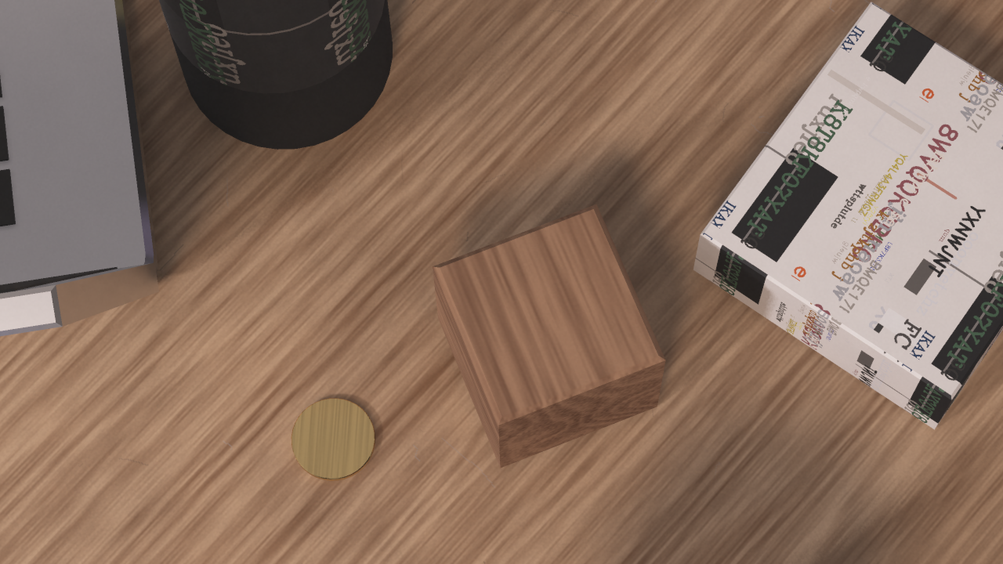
**Checking: how far is the block @ (548, 335) from my camera right now?
A. 24.9 inches B. 3.7 inches C. 7.0 inches D. 13.2 inches**
A

**Tell me the distance from the viewpoint to the box @ (878, 217).
A. 47.0 inches B. 26.0 inches**
B

**What's the depth to the coin @ (333, 439)?
A. 52.1 inches B. 26.4 inches C. 37.1 inches D. 18.8 inches**
B

**Quick sanity check: the point at (701, 382) more than 20 inches out from the camera?
A. No B. Yes**
B

